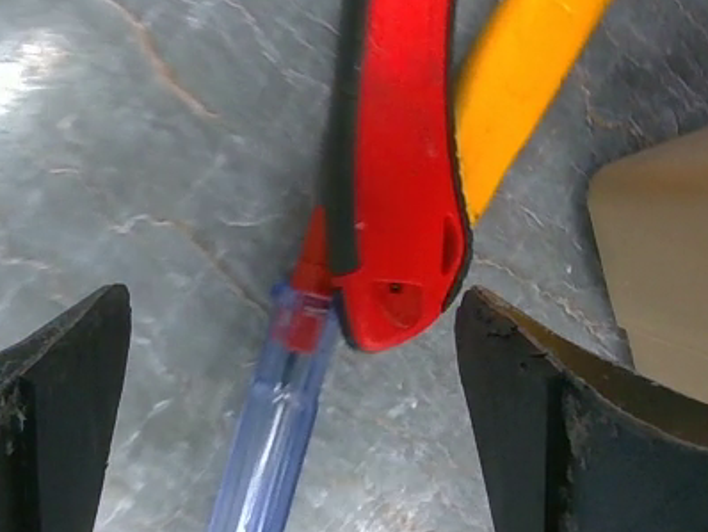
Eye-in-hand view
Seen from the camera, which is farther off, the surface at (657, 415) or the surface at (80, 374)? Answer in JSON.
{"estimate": "surface at (80, 374)"}
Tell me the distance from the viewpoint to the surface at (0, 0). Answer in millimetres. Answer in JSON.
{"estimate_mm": 176}
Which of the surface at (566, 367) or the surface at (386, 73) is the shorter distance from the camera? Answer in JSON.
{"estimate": "surface at (566, 367)"}
